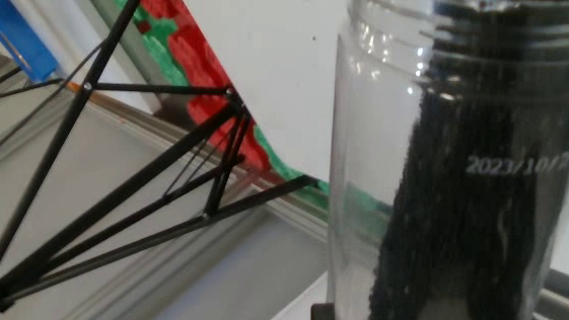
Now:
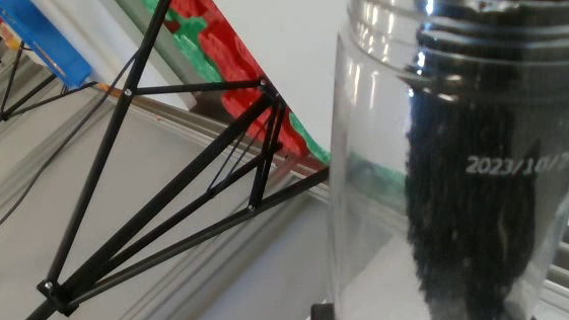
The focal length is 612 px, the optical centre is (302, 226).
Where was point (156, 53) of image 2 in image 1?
[122, 50]
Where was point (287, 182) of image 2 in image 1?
[247, 194]
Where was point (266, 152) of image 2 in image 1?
[225, 162]
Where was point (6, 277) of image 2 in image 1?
out of view
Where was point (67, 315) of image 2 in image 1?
[1, 311]
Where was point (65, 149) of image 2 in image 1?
[22, 143]
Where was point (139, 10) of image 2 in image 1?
[110, 8]
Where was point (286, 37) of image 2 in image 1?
[254, 45]
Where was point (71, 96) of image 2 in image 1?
[34, 90]
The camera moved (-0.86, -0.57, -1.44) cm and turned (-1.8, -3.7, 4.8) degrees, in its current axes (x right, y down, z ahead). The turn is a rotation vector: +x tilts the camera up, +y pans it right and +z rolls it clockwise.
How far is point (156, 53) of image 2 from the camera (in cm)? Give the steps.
In image 1: (122, 50)
Lens distortion: small
With the camera's turn undone = (122, 50) rotated by (1.8, 3.7, -4.8) degrees = (148, 46)
Shift in x = 148 - 156 = -8 px, too small to triangulate
Depth: about 127.2 cm
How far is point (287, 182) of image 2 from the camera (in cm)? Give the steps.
In image 1: (247, 194)
Lens distortion: small
With the camera's turn undone = (247, 194) rotated by (1.8, 3.7, -4.8) degrees = (283, 178)
Shift in x = 283 - 287 = -4 px, too small to triangulate
Depth: about 115.2 cm
